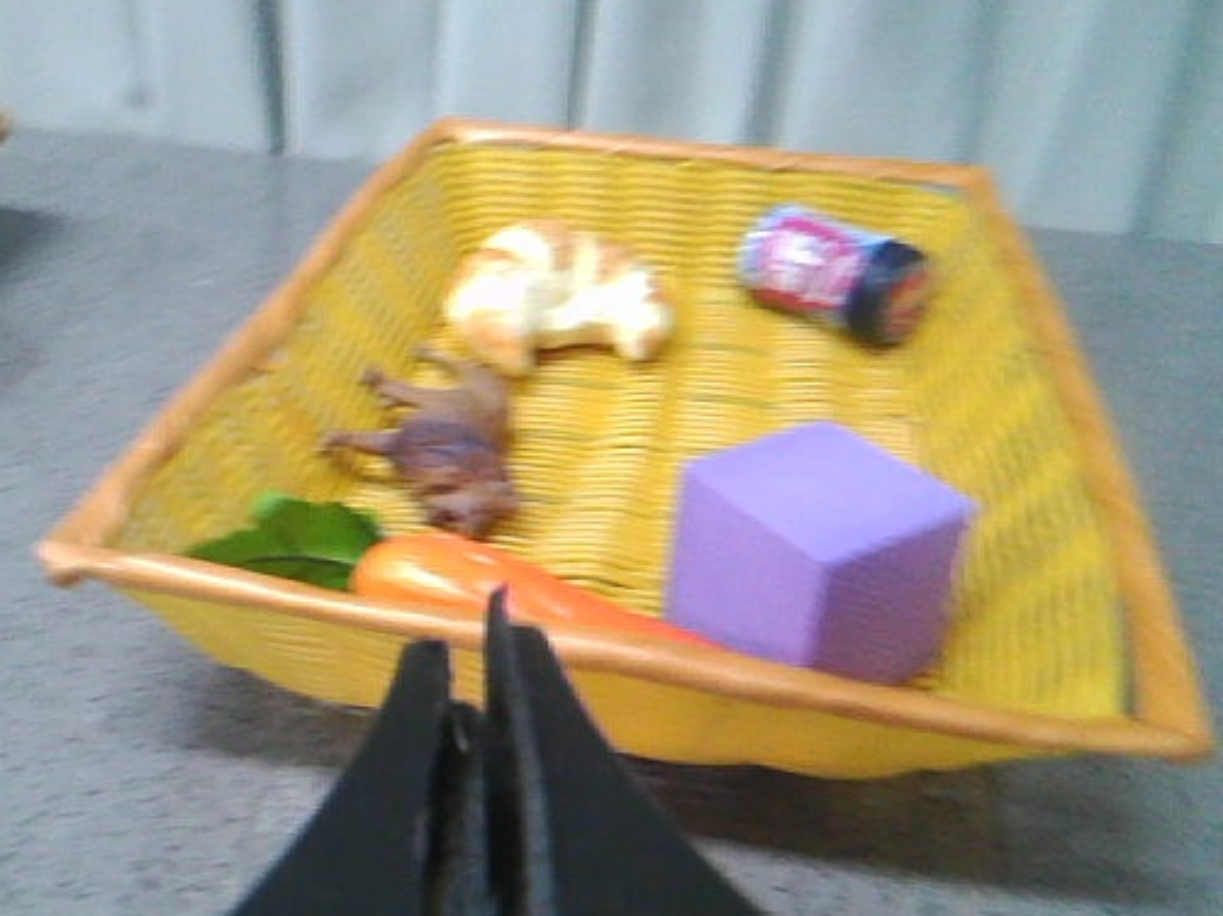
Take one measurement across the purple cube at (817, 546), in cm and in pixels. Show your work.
Actual size ≈ 8.0 cm
Edges: (676, 514), (957, 578)
Size in the image = √((957 - 676)² + (578 - 514)²) = 288 px
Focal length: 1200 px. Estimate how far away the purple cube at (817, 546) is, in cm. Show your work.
Depth = focal length · actual size / size in the image = 1200 · 8.0 / 288 = 33.3 cm
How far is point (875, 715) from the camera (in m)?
0.278
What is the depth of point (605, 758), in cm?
8.8
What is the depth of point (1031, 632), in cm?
34.1
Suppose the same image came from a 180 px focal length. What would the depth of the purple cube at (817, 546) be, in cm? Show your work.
Depth = focal length · actual size / size in the image = 180 · 8.0 / 288 = 5.0 cm
